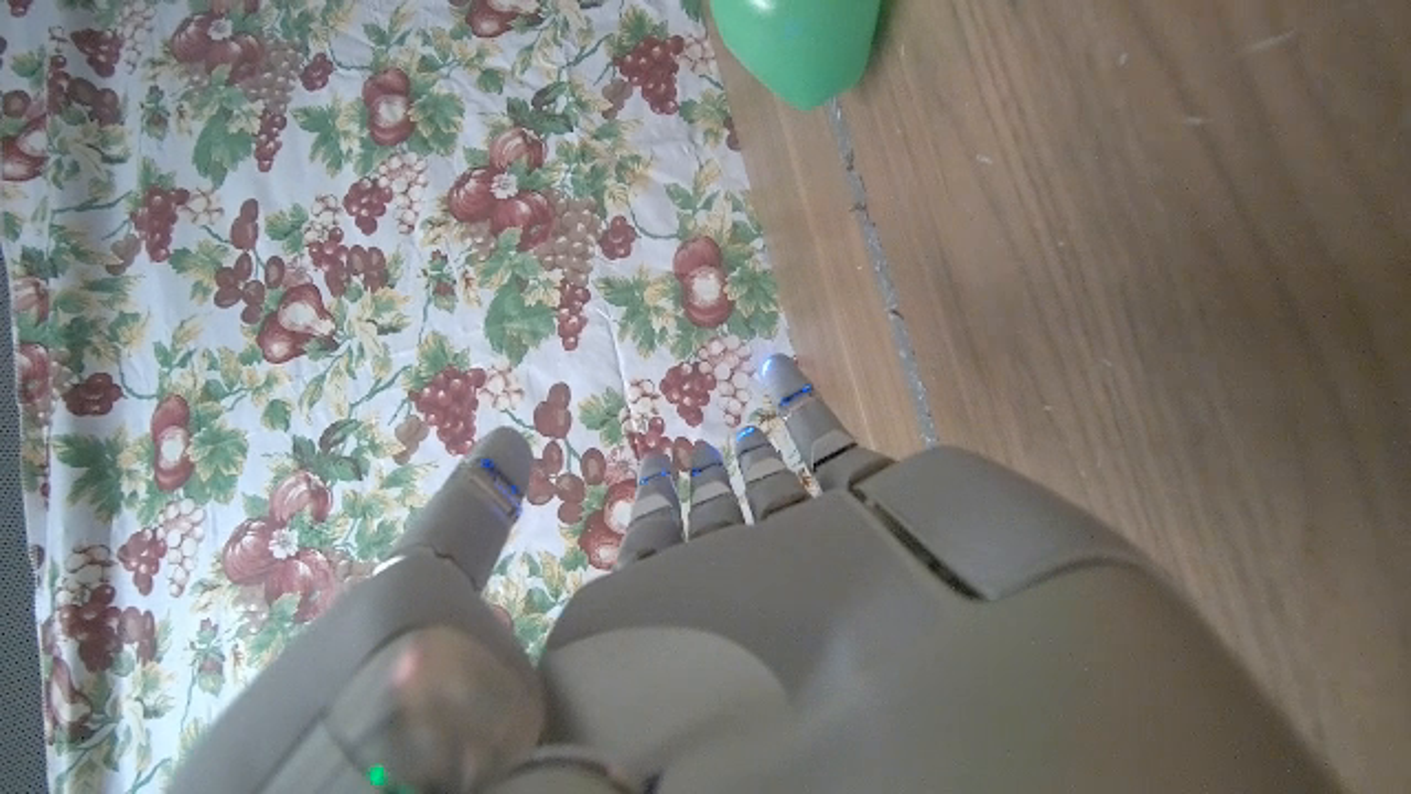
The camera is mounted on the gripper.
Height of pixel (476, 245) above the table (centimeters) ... 31.2
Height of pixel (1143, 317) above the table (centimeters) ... 0.0
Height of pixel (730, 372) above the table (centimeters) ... 7.3
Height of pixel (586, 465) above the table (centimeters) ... 24.3
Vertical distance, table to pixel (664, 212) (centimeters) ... 10.0
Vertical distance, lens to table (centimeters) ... 11.7
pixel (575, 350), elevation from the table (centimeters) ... 22.8
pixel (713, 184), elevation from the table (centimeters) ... 3.8
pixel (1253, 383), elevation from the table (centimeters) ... 0.0
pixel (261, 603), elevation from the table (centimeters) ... 59.5
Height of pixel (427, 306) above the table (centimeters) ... 37.8
